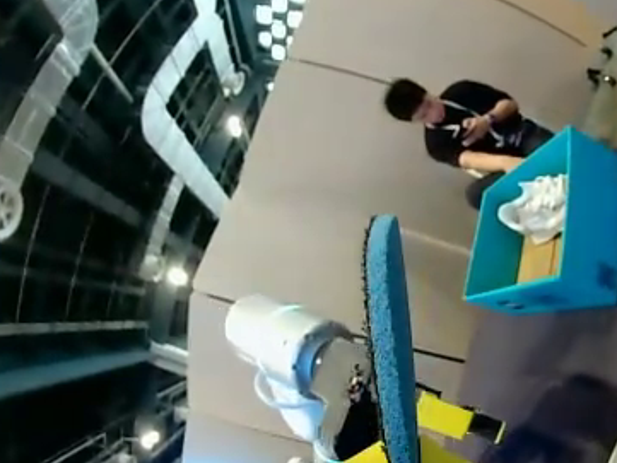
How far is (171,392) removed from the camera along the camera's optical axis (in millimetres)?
5701

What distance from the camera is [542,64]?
5.711ft

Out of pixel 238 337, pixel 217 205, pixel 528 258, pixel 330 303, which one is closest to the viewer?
pixel 238 337

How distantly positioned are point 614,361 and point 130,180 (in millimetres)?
5669

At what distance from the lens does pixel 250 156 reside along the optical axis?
205.8 cm

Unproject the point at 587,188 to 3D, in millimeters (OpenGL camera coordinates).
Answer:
(446, 95, -464)

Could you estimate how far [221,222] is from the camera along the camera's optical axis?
1.95 meters

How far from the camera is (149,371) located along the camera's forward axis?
5.75 meters

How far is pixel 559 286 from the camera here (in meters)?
0.45

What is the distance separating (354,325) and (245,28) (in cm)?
553.5

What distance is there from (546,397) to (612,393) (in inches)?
7.11

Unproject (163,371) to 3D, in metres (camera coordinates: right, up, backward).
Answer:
(-2.755, -2.295, -5.800)

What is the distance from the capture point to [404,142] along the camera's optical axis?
1.97 meters

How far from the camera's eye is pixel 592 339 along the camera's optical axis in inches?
17.68

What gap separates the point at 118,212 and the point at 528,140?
17.107ft

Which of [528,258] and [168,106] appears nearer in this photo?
[528,258]

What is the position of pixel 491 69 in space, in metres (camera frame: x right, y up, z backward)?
(0.997, 1.038, -1.819)

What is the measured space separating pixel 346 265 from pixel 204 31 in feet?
15.60

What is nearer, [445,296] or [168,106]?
[445,296]

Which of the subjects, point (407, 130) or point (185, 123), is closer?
point (407, 130)

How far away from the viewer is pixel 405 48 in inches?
74.32

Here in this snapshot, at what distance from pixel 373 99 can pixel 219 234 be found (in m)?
1.12

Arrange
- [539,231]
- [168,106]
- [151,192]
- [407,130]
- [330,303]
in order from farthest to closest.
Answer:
1. [151,192]
2. [168,106]
3. [407,130]
4. [330,303]
5. [539,231]
